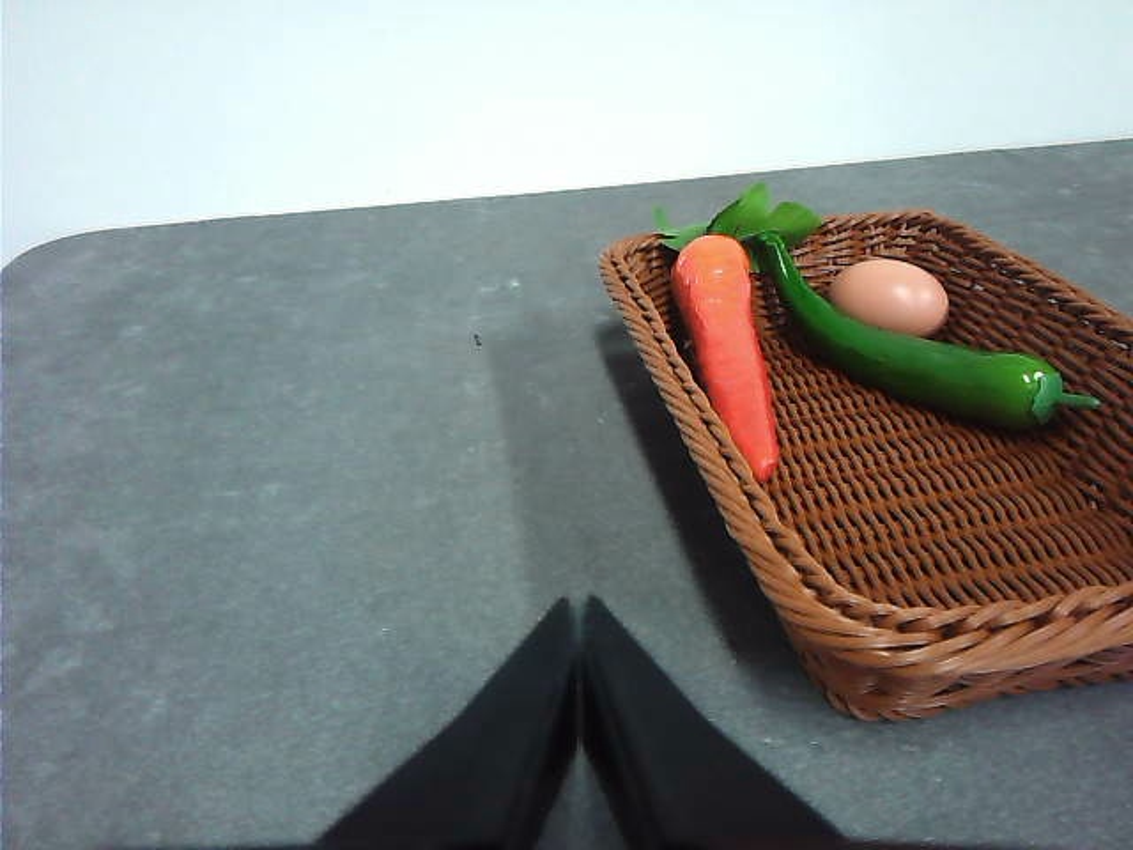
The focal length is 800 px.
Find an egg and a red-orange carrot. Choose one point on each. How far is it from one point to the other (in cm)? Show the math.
Egg: at (889, 294), depth: about 40.4 cm
Red-orange carrot: at (730, 346), depth: about 36.2 cm
Difference across the image: about 9.2 cm
Depth difference = 40.4 - 36.2 = 4.2 cm
Total distance = sqrt(difference across the image^2 + depth difference^2) = sqrt(9.2^2 + 4.2^2) = 10.1 cm
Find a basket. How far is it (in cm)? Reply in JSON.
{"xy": [921, 514], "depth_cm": 31.5}
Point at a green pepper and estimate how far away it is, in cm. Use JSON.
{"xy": [903, 355], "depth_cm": 37.1}
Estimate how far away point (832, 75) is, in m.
0.716
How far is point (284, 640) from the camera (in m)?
0.289
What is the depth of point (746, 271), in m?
0.394
